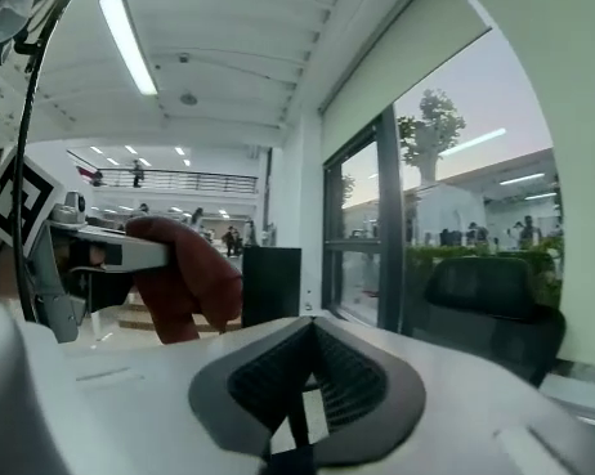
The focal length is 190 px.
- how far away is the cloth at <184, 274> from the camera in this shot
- 0.211 metres
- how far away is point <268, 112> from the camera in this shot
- 2.520 metres
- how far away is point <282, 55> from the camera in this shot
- 1.525 metres
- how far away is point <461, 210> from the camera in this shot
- 0.725 metres
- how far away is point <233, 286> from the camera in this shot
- 0.233 metres
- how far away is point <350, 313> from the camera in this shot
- 1.650 metres
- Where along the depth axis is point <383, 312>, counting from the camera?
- 1.081 metres
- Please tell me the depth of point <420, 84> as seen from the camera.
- 0.746 metres
